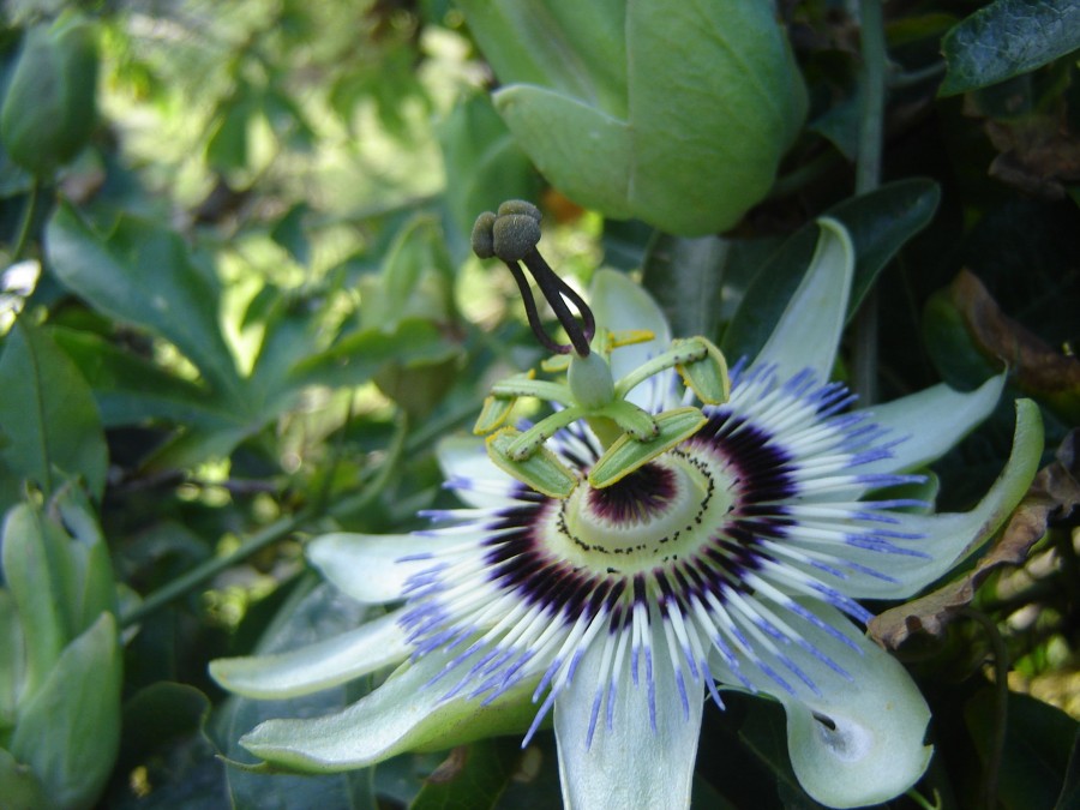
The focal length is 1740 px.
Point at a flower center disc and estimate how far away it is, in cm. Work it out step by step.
Position in the image: (640, 516)
Edges: (549, 547), (726, 487)
Span in pixels = √((726 - 549)² + (547 - 487)²) = 187 px
Physical span ≈ 2.0 cm
Distance from the camera = focal length · physical span / span in pixels = 1740 · 2.0 / 187 = 18.6 cm
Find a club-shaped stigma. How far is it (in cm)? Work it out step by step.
Position in the image: (522, 247)
Edges: (490, 211), (587, 355)
Span in pixels = √((587 - 490)² + (355 - 211)²) = 174 px
Physical span ≈ 1.8 cm
Distance from the camera = focal length · physical span / span in pixels = 1740 · 1.8 / 174 = 18.0 cm
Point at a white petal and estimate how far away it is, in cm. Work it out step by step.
Position in the image: (389, 723)
Edges: (247, 749), (531, 691)
Span in pixels = √((531 - 247)² + (749 - 691)²) = 290 px
Physical span ≈ 2.8 cm
Distance from the camera = focal length · physical span / span in pixels = 1740 · 2.8 / 290 = 16.8 cm
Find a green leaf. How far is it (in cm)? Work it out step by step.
Position in the image: (795, 255)
Edges: (720, 346), (934, 183)
Span in pixels = √((934 - 720)² + (346 - 183)²) = 269 px
Physical span ≈ 3.0 cm
Distance from the camera = focal length · physical span / span in pixels = 1740 · 3.0 / 269 = 19.4 cm
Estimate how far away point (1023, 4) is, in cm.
18.0
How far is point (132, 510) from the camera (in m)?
0.270
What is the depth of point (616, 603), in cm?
18.3
